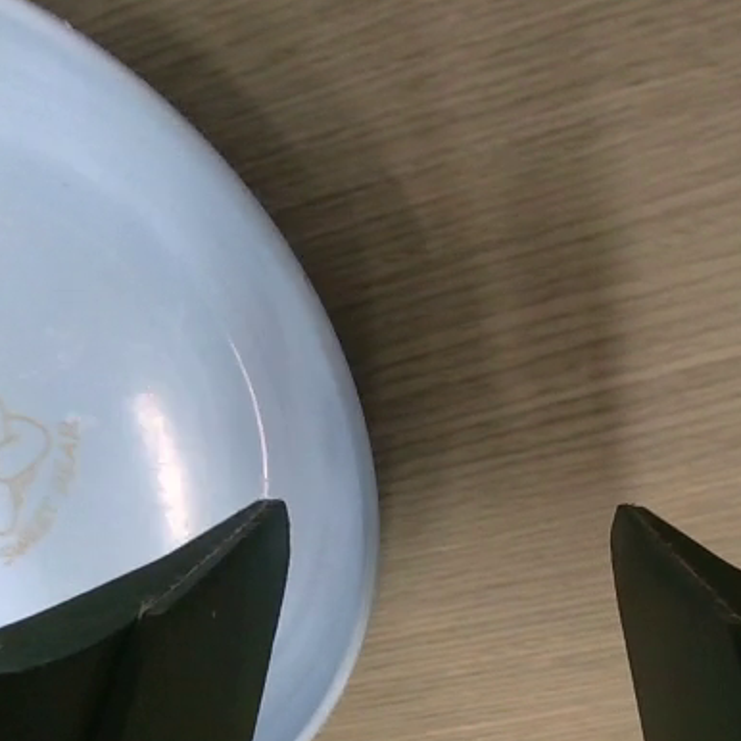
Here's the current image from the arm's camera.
Estimate the distance from the camera to the larger light blue round plate at pixel column 56, row 413. Use a full sentence. The estimated depth of the larger light blue round plate at pixel column 56, row 413 from the camera is 16.7cm.
Give the lateral move that would center the gripper on the larger light blue round plate at pixel column 56, row 413. Use a full sentence. Relative to the jaws, the side-to-side position of the larger light blue round plate at pixel column 56, row 413 is 8.8cm left.
